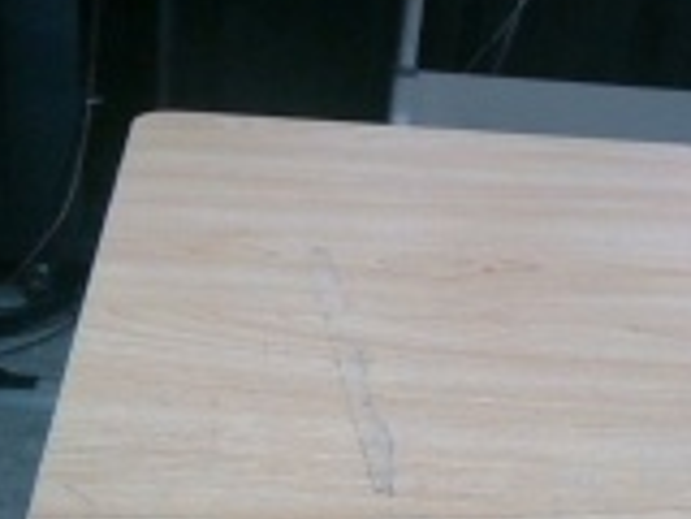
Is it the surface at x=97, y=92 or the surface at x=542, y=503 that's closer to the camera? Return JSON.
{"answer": "surface at x=542, y=503"}
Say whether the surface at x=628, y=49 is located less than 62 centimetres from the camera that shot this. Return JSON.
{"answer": false}
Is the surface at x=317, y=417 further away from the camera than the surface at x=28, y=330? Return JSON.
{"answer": false}
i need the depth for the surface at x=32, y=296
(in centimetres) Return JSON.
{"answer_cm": 133}
